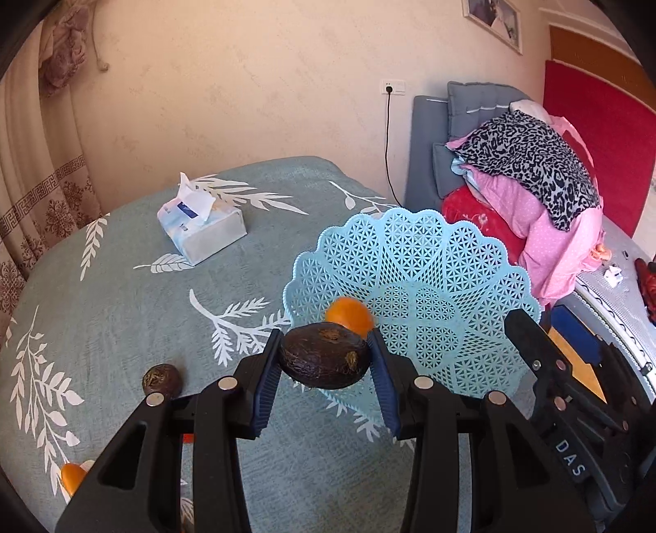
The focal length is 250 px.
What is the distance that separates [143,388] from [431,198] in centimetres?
157.5

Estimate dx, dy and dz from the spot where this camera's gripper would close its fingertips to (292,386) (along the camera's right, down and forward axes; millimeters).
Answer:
(-27, 60, 60)

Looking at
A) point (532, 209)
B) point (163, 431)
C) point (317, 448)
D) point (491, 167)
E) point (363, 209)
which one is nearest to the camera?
point (163, 431)

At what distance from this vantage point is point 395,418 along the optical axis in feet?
0.22

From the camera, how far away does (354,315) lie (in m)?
0.20

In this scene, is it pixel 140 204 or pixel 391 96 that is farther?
pixel 391 96

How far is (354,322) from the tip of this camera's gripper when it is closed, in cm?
6.5

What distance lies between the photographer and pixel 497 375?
14.7 centimetres

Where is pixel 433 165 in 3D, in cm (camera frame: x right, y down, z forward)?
(63.0, -60.9, 127.3)

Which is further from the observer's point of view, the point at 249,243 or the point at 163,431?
the point at 249,243

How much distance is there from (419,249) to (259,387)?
0.23 meters

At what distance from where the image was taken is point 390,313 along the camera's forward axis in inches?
9.27

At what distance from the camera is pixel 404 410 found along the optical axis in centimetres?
6.7

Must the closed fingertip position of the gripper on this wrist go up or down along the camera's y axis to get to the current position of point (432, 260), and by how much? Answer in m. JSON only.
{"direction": "up", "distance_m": 0.045}

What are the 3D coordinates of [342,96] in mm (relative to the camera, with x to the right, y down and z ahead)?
(87, -857, 1027)

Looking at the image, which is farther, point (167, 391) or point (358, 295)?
point (358, 295)

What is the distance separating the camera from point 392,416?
0.07 metres

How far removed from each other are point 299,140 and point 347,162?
312 millimetres

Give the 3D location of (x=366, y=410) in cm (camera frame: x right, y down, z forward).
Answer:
(2.5, 8.6, 13.7)

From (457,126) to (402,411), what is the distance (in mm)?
1600

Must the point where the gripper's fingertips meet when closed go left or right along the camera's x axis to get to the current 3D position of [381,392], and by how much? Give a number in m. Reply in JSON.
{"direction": "right", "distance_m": 0.022}

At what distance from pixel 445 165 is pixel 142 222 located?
1413mm

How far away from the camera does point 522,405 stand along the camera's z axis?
0.15 metres

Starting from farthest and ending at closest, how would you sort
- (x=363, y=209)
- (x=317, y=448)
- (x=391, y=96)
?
1. (x=391, y=96)
2. (x=363, y=209)
3. (x=317, y=448)

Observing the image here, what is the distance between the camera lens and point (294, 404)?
17.9 centimetres

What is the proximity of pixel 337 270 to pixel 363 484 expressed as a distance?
194 mm

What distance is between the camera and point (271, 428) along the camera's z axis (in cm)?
16.4
